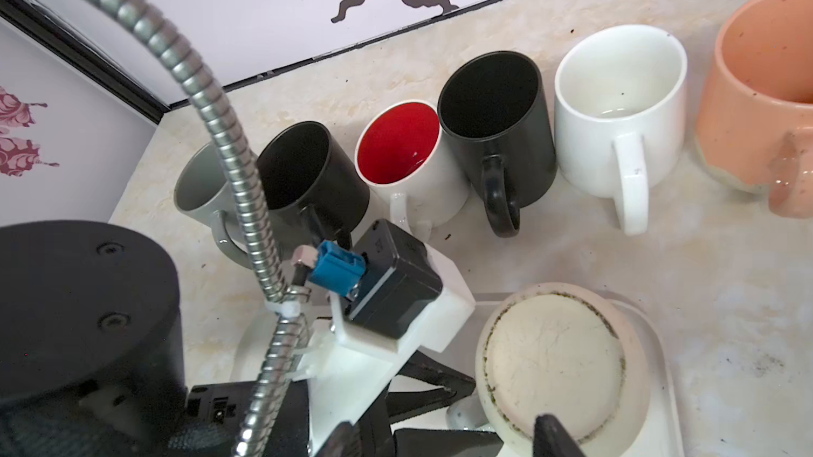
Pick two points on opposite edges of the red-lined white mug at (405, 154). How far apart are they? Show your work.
Actual span: about 11.0 cm
Endpoints: (378, 115), (450, 218)
Span in the image = sqrt((450 - 378)^2 + (218 - 115)^2) = 126 px
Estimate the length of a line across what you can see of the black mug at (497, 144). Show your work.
Actual span: about 7.4 cm
Endpoints: (454, 153), (551, 135)
Span in the image = sqrt((551 - 454)^2 + (153 - 135)^2) = 99 px
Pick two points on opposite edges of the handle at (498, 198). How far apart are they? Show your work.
Actual span: about 5.8 cm
Endpoints: (485, 157), (511, 236)
Span in the image = sqrt((511 - 485)^2 + (236 - 157)^2) = 83 px
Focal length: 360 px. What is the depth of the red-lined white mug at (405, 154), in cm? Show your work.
Distance = focal length * actual span / span in the image = 360 * 11.0 / 126 = 31.4 cm
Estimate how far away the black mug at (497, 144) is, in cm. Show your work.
Distance = focal length * actual span / span in the image = 360 * 7.4 / 99 = 26.9 cm
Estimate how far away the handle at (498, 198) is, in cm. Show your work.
Distance = focal length * actual span / span in the image = 360 * 5.8 / 83 = 25.2 cm
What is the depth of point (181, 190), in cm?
35.0
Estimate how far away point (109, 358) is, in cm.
9.5
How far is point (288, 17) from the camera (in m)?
0.563
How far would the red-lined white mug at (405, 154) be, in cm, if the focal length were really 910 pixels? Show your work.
Distance = focal length * actual span / span in the image = 910 * 11.0 / 126 = 79.4 cm
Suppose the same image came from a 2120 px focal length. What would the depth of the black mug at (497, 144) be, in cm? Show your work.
Distance = focal length * actual span / span in the image = 2120 * 7.4 / 99 = 158.5 cm
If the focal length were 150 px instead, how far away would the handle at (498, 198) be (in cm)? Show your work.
Distance = focal length * actual span / span in the image = 150 * 5.8 / 83 = 10.5 cm
